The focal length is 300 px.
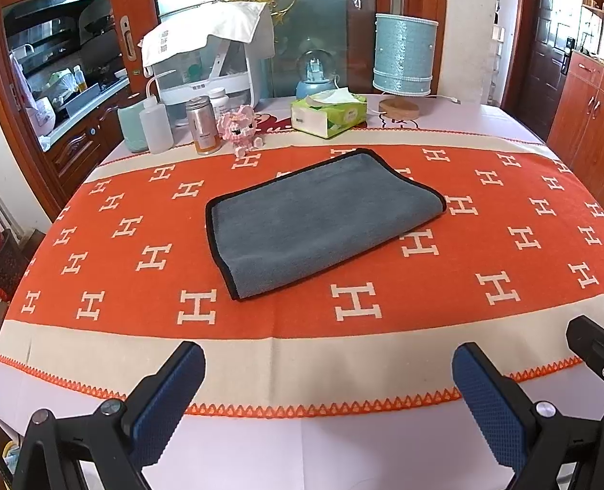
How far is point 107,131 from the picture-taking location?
1463 mm

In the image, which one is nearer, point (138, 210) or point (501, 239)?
point (501, 239)

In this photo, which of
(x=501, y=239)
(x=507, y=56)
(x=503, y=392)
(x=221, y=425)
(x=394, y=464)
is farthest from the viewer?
(x=507, y=56)

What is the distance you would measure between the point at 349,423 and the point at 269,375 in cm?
8.4

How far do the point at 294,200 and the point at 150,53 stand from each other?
0.543 meters

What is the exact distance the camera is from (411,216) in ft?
1.155

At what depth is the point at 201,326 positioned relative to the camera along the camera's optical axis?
0.959 ft

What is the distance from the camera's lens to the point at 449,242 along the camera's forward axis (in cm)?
34.2

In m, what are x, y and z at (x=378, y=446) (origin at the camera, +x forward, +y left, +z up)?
(0.198, -0.061, -0.167)

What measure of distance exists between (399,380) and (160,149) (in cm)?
63.6

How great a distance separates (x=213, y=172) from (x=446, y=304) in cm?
42.7

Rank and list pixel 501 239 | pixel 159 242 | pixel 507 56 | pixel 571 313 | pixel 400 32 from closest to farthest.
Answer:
pixel 571 313 < pixel 501 239 < pixel 159 242 < pixel 400 32 < pixel 507 56

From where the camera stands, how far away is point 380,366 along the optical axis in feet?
0.812

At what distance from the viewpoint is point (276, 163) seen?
49.8 cm

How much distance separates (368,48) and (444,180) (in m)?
0.536

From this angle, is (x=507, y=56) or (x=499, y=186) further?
(x=507, y=56)

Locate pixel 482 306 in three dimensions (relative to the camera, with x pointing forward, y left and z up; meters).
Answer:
(0.275, -0.197, -0.066)

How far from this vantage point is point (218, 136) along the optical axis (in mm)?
552

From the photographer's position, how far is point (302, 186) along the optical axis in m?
0.424

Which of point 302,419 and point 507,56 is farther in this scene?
point 507,56

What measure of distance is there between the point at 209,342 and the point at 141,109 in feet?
1.792

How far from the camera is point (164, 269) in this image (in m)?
0.352

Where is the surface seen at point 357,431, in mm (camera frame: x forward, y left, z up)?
(209, -44, -156)
